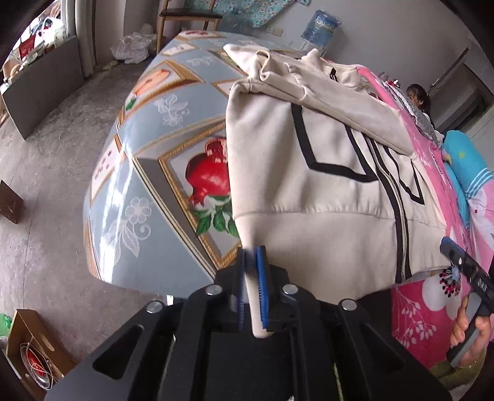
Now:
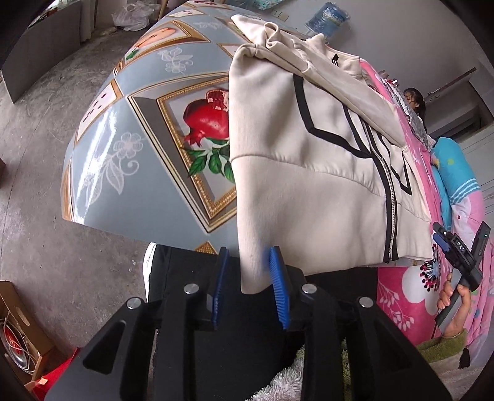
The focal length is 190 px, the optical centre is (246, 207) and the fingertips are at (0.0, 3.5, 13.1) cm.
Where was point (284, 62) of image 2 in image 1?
[280, 93]
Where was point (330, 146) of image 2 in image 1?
[332, 179]
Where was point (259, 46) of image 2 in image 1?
[252, 81]
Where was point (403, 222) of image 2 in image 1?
[416, 237]
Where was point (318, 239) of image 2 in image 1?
[323, 282]
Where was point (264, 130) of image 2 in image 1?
[264, 180]
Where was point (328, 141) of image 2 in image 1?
[331, 174]
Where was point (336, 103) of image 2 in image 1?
[338, 126]
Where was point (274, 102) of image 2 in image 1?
[272, 144]
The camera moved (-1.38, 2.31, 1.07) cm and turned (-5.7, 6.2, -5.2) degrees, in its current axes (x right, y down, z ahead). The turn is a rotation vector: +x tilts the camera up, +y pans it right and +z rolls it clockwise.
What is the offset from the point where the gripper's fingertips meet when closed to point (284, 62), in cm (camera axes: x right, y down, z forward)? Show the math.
Same point in image 1: (280, 93)
Lens distortion: too large to triangulate
Depth by eye ≈ 19.4 cm
Right of the camera ≈ 4.9 cm
Down from the camera ≈ -19.1 cm
From the fingertips = (right, down, depth) - fingertips = (4.9, -19.1, 19.4) - (0.0, 3.5, 13.1) = (4.9, -22.6, 6.3) cm
Between the fingers? no
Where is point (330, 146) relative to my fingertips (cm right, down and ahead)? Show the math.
Same point in image 1: (332, 179)
Lens distortion: too large to triangulate
Depth by eye ≈ 17.7 cm
Right of the camera ≈ 8.7 cm
Down from the camera ≈ -6.4 cm
From the fingertips = (right, down, depth) - fingertips = (8.7, -6.4, 17.7) - (0.0, 3.5, 13.1) = (8.7, -9.9, 4.6) cm
Between the fingers? no
